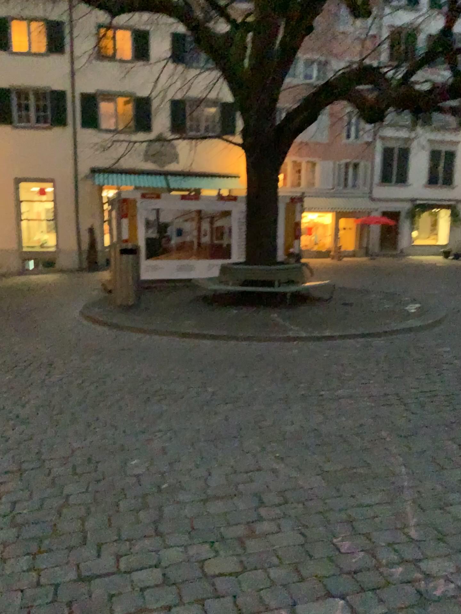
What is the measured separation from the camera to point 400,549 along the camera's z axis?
91.2 inches

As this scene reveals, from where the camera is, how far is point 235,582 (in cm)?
209

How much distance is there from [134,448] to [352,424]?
1.62 m

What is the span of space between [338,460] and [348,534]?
81 centimetres

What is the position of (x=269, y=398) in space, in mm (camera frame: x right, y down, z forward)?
(346, 860, 4477)

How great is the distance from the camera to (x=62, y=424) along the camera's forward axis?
3793 mm

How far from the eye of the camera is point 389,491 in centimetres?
283

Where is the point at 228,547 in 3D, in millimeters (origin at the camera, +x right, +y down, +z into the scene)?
(-7, 1124, 2324)

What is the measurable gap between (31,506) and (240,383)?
8.25ft

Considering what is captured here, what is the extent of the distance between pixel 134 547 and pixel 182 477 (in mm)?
691

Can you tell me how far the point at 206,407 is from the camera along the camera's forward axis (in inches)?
166

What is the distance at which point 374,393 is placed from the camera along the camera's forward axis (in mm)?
4578

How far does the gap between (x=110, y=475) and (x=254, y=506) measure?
90 cm

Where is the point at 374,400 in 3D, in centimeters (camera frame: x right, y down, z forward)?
(125, 86, 438)

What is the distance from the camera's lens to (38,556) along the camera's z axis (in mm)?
2254

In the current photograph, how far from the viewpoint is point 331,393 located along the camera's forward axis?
4.60 metres

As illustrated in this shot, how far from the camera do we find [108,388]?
467cm
